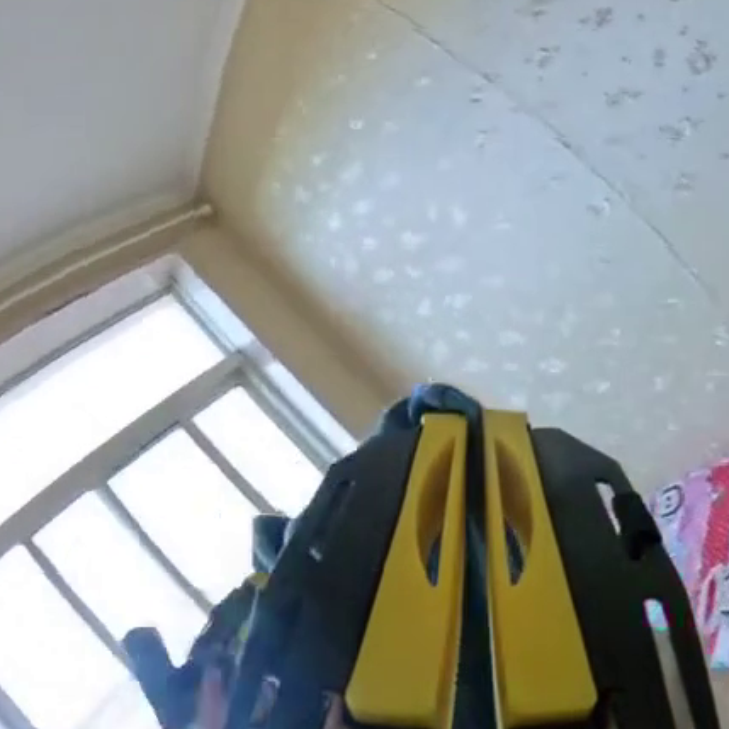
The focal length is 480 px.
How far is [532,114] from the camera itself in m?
1.360

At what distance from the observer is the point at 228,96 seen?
2185 millimetres

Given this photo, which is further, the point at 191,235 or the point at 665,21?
the point at 191,235

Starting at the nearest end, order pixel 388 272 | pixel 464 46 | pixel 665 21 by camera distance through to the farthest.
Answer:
pixel 665 21, pixel 464 46, pixel 388 272

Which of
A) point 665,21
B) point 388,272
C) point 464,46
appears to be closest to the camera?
point 665,21

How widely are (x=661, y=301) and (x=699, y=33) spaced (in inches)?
32.57

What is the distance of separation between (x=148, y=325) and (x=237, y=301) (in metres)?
0.521

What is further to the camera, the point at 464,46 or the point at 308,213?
the point at 308,213

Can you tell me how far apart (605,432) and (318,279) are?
148.4 centimetres

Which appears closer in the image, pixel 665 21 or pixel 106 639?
pixel 665 21

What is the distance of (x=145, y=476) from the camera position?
1.971 meters

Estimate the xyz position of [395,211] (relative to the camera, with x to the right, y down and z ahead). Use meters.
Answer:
(0.107, -0.614, 1.882)

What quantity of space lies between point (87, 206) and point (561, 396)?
236.1 centimetres

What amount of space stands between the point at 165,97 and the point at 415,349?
1717mm

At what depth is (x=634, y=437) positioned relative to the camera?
1.553 meters

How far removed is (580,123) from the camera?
1.272 meters

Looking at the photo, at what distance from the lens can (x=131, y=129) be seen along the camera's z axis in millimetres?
2059

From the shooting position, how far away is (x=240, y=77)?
2084mm

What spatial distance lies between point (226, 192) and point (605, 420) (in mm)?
2182

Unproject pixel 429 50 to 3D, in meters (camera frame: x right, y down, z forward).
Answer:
(0.175, -1.100, 1.480)

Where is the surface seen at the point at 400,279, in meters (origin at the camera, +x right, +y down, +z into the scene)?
(0.143, -0.359, 2.010)

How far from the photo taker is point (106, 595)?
5.300 feet

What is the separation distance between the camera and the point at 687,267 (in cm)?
120.9
